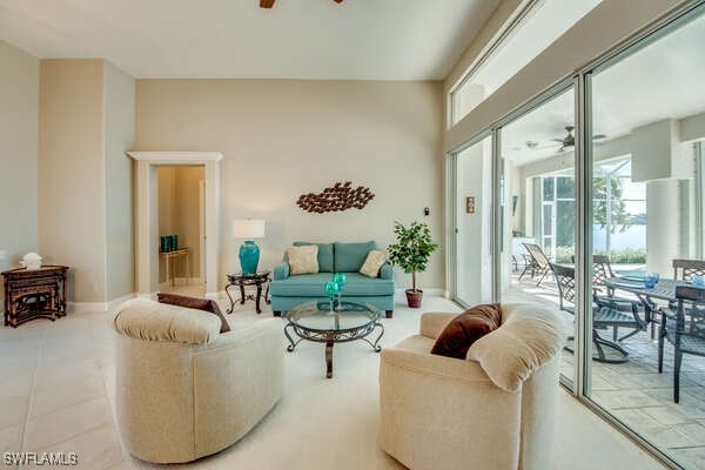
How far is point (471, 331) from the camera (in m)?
1.41
